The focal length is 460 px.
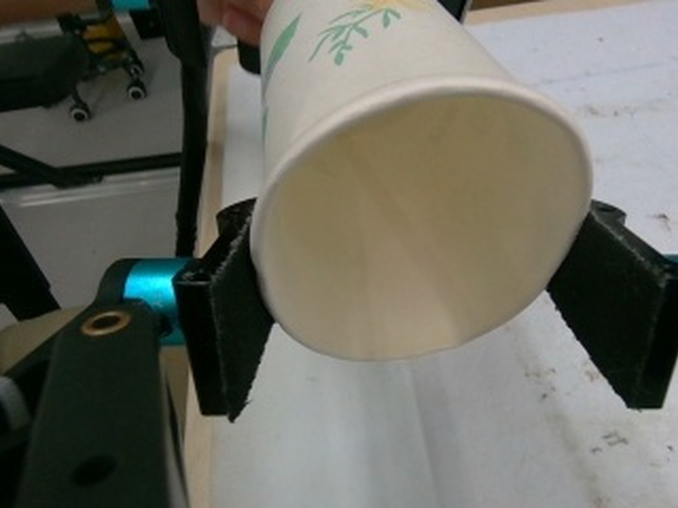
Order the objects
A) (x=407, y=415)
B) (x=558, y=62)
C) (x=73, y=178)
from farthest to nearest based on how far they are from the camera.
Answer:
(x=73, y=178) > (x=558, y=62) > (x=407, y=415)

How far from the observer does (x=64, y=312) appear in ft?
1.268

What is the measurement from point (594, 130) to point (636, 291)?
0.982ft

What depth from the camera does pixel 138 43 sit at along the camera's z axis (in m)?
2.209

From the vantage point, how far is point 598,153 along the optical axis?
302 mm

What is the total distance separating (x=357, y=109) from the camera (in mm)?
62

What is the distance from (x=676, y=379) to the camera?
189 mm

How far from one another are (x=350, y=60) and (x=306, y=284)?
41mm

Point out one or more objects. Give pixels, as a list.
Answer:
- cup (407, 128)

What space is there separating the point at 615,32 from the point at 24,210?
1555mm

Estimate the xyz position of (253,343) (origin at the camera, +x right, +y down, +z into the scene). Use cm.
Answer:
(-1.6, 1.7, 8.8)

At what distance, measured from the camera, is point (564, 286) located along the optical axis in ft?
0.313

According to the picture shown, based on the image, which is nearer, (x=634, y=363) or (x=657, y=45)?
(x=634, y=363)

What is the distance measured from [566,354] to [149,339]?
194mm

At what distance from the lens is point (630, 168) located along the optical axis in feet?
0.945

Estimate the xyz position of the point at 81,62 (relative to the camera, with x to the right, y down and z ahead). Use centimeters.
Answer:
(-18.9, -14.2, 35.5)

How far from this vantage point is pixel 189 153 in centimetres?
35.9

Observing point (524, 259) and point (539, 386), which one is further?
point (539, 386)
